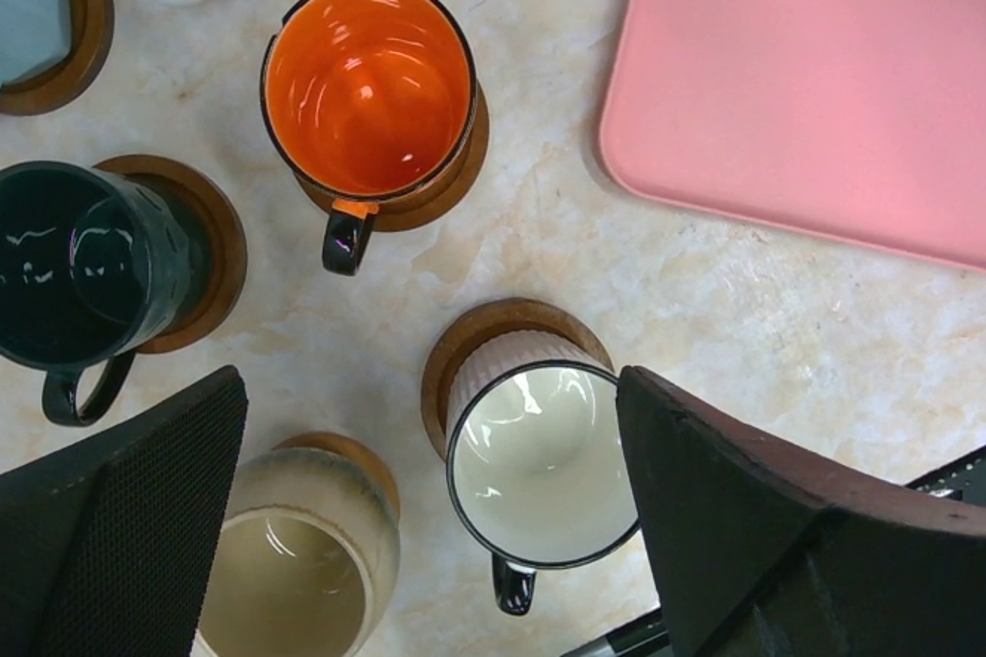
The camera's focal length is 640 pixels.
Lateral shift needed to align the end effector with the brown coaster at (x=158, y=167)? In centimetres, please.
Roughly 14.8 cm to the left for the brown coaster at (x=158, y=167).
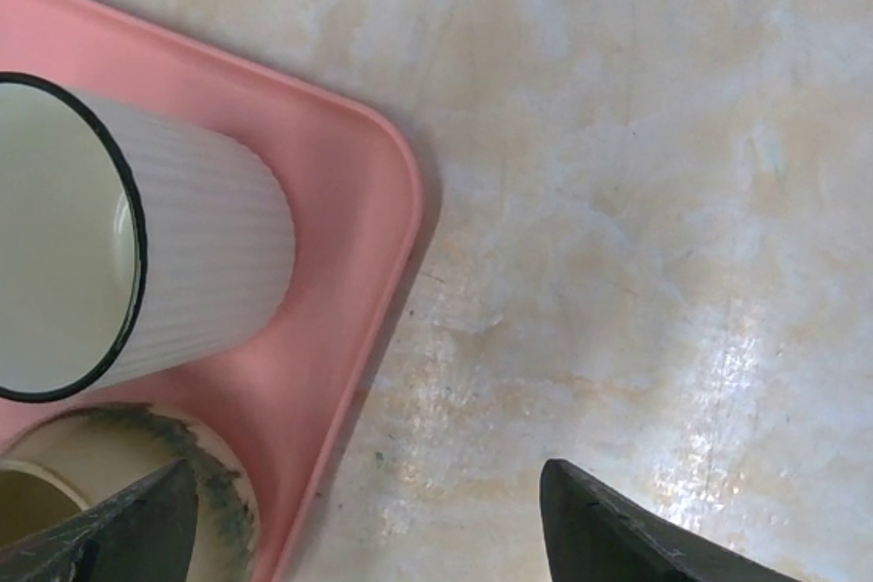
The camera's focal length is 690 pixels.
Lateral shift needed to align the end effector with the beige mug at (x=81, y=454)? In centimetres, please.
Roughly 9.5 cm to the left for the beige mug at (x=81, y=454).
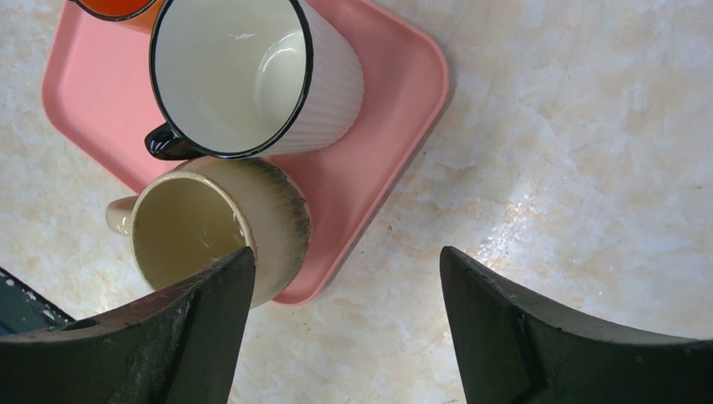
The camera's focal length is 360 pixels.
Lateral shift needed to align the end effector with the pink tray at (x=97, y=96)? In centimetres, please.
Roughly 22.3 cm to the left for the pink tray at (x=97, y=96).
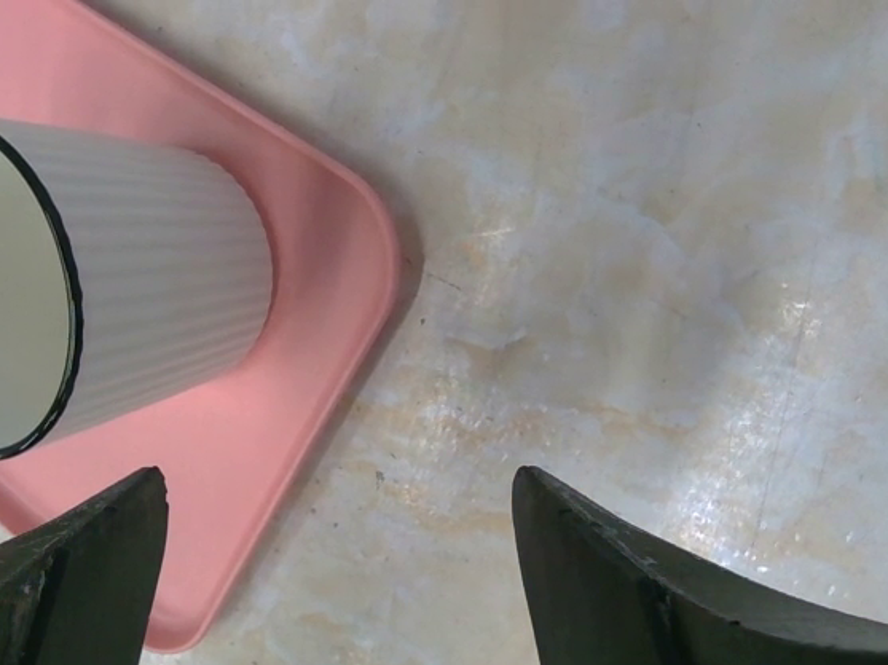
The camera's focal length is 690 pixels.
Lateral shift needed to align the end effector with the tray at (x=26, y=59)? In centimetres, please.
Roughly 12.6 cm to the left for the tray at (x=26, y=59).
